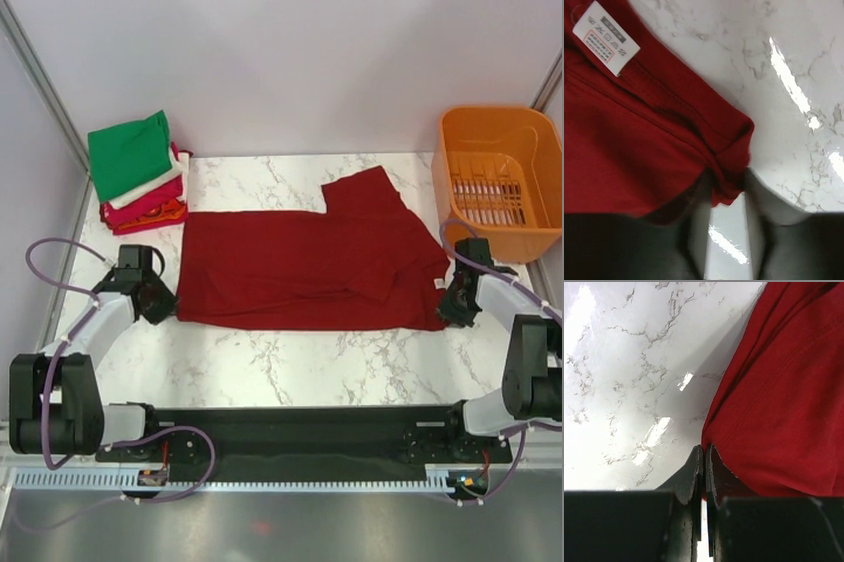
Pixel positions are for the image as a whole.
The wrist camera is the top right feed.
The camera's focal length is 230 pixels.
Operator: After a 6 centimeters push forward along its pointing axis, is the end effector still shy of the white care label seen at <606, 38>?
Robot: Nope.
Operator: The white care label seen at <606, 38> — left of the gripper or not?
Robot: Yep.
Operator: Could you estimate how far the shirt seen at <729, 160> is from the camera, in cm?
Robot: Approx. 14.2 centimeters.
